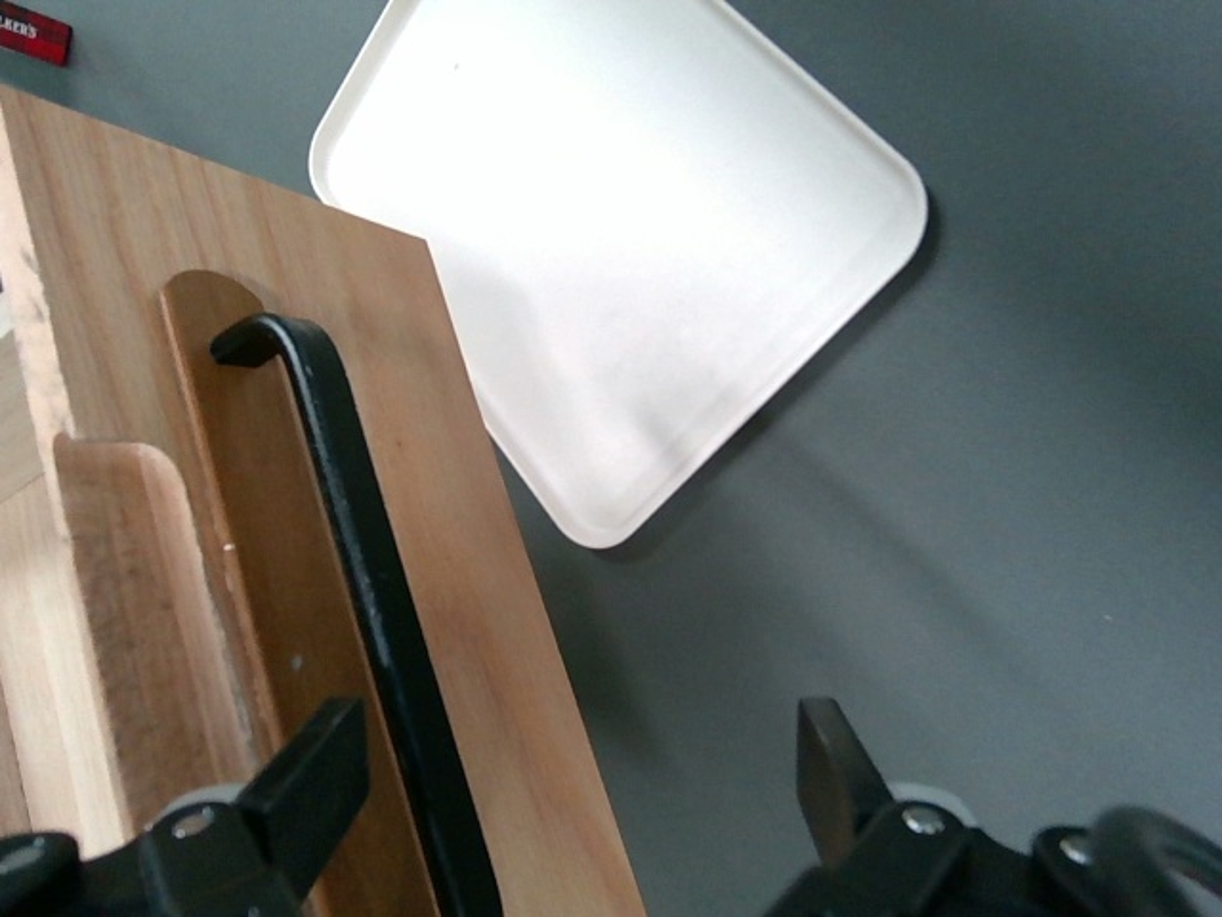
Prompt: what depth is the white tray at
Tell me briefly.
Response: 419 millimeters from the camera.

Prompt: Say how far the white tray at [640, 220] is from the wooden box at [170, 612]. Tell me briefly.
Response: About 326 millimeters, straight-line.

